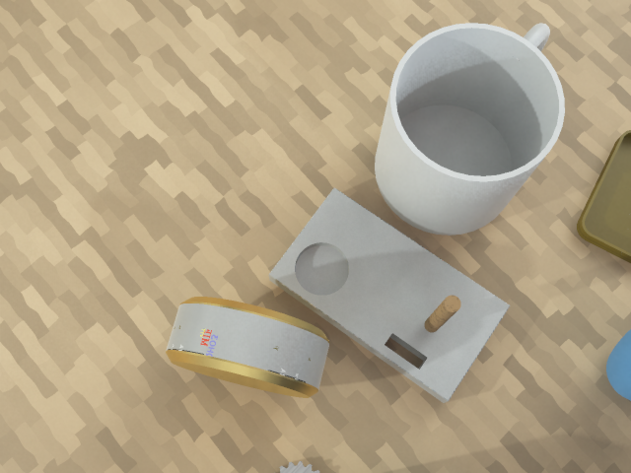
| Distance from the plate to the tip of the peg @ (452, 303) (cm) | 7 cm |
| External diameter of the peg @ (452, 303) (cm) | 1 cm |
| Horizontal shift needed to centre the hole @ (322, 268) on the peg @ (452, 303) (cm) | 7 cm |
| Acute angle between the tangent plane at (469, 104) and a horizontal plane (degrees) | 89 degrees |
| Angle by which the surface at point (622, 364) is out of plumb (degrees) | 7 degrees |
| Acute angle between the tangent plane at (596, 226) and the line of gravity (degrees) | 90 degrees |
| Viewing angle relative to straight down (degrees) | 16 degrees |
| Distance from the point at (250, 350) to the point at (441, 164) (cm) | 19 cm |
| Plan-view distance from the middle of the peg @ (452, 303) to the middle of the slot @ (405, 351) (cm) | 2 cm |
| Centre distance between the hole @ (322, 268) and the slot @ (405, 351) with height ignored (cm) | 7 cm |
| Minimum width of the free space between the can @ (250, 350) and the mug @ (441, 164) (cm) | 9 cm |
